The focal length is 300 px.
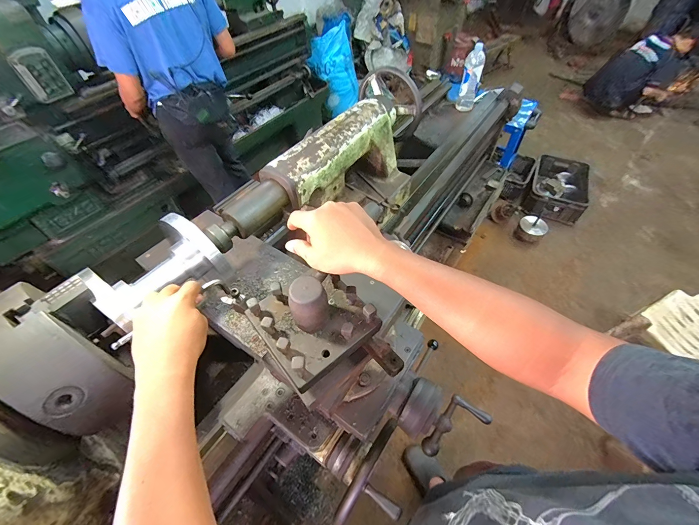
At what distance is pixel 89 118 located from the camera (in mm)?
1436

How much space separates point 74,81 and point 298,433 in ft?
5.89

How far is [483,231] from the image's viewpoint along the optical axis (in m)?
2.00

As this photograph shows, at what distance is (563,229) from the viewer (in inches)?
78.95

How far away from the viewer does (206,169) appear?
5.363 feet

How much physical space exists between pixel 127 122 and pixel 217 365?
4.680 feet

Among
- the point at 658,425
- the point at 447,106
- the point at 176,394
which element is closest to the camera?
the point at 658,425

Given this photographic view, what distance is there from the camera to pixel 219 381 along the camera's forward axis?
1.03 metres

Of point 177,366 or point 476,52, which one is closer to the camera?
point 177,366

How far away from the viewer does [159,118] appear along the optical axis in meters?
1.39

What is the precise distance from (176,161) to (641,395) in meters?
2.27

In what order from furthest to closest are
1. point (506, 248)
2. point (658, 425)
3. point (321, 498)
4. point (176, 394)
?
point (506, 248), point (321, 498), point (176, 394), point (658, 425)

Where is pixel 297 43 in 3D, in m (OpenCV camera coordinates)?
(-0.402, -1.692, 2.340)

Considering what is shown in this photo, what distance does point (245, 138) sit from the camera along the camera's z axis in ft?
7.69

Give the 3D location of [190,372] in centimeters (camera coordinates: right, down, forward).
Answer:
(-17.5, 12.1, 33.3)

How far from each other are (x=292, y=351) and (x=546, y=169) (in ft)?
8.43

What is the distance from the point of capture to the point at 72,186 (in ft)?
4.57

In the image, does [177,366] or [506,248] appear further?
[506,248]

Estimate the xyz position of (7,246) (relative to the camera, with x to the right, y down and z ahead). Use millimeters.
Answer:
(-1552, -70, 1376)

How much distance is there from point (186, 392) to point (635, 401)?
1.384 ft

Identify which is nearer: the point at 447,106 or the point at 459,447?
the point at 459,447

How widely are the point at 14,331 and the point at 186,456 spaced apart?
0.902 feet

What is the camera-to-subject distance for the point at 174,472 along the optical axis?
27.3 centimetres
